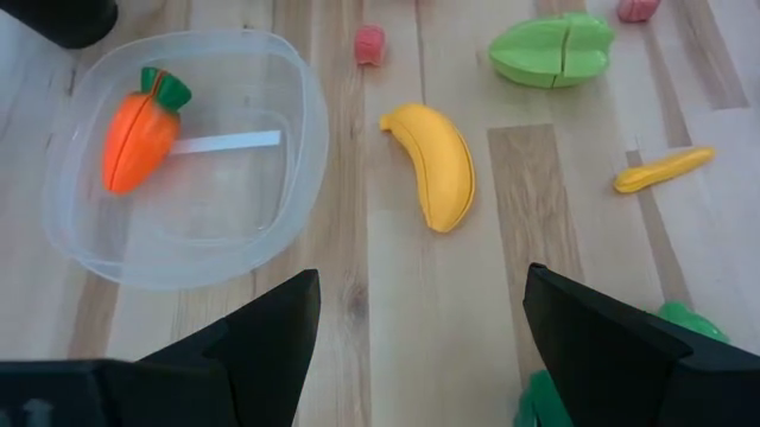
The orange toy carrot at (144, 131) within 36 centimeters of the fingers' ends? yes
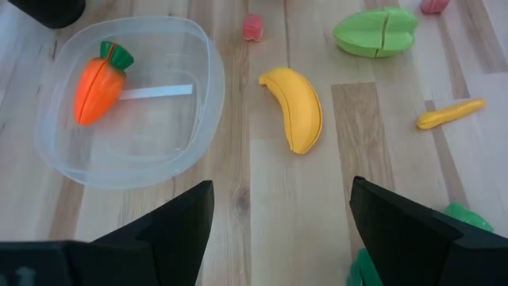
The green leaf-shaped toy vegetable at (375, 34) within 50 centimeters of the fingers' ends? yes
